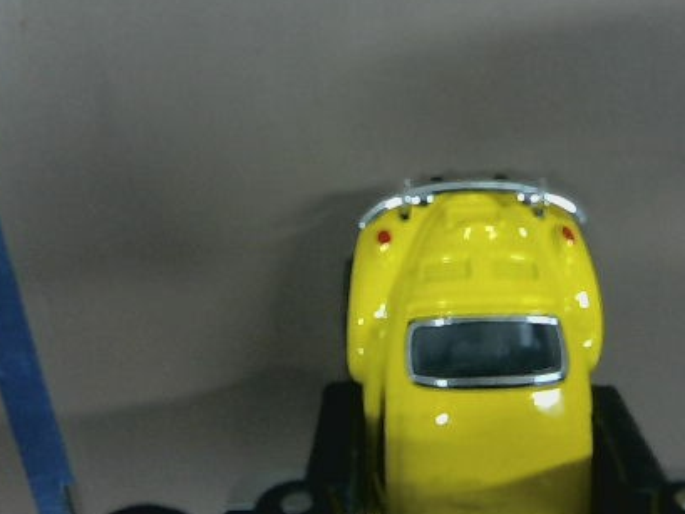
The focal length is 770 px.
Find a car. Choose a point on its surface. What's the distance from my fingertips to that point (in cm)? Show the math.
Where the fingertips would meet: pixel (468, 431), depth ≈ 16.0 cm
Car: pixel (474, 369), depth ≈ 12.3 cm
Ahead = object depth − fingertip depth = 12.3 − 16.0 = -3.7 cm
Right of the fingertips ≈ -0.2 cm
Down from the fingertips ≈ -2.4 cm
Straight-line distance = √(ahead² + right² + down²) = √((-3.7)² + (-0.2)² + (-2.4)²) = 4.4 cm
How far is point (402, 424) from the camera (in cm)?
12.2
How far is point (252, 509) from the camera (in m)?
0.109
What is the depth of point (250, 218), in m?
0.159
